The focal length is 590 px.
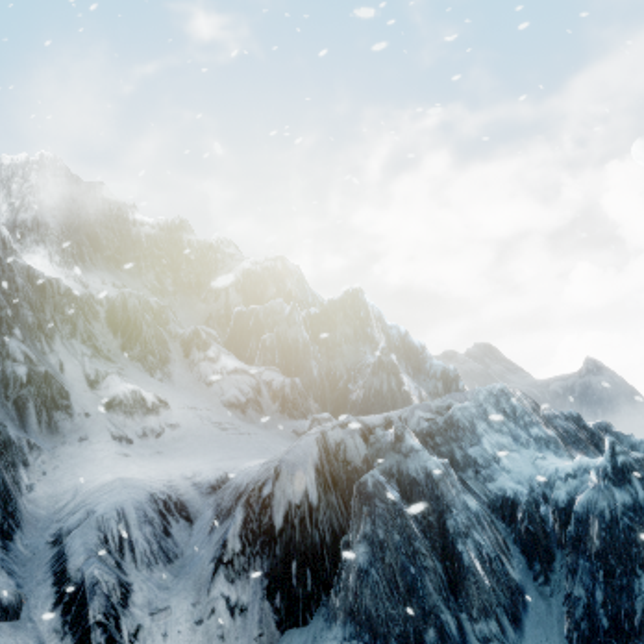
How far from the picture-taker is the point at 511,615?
8888mm

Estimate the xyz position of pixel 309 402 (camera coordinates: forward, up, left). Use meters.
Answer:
(25.34, -3.19, 0.39)

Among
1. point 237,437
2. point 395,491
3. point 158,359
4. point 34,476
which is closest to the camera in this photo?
point 395,491

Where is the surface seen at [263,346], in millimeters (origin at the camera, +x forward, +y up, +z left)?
(28672, -1021, 2624)

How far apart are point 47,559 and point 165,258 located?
90.7 ft

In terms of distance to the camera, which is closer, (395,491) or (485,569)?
(485,569)

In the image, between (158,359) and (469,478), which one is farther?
(158,359)

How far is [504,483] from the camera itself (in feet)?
35.5

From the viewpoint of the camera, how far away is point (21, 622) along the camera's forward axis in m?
9.89

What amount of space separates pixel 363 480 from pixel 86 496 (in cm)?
708

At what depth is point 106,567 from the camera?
10.6m

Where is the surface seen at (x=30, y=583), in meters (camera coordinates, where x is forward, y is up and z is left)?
(10.89, -4.19, 4.70)

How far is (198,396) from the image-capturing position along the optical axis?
24.5 m

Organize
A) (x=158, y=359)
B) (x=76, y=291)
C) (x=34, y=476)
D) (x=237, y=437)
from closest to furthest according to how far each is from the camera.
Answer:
(x=34, y=476) → (x=237, y=437) → (x=158, y=359) → (x=76, y=291)

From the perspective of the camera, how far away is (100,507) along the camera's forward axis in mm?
12681

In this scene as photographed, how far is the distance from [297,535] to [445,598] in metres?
2.62

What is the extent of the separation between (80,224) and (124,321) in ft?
40.7

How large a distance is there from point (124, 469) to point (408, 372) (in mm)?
17450

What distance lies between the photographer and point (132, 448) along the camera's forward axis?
18951mm

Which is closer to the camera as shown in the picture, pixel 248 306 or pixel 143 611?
pixel 143 611

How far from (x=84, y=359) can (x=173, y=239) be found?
17559 mm

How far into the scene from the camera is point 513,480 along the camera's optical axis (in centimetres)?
1095

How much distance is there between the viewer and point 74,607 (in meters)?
9.94
